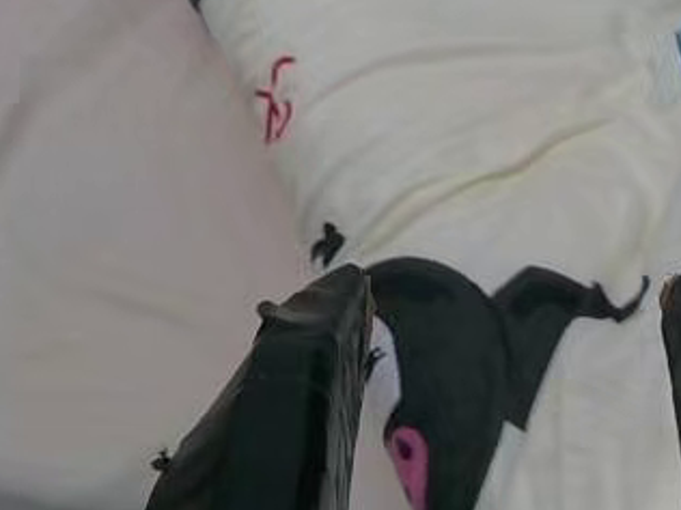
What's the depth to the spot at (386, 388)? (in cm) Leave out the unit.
35.0

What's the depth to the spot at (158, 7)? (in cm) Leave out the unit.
62.0

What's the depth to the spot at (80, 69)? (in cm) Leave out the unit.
58.6

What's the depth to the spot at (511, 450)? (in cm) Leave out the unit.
29.6

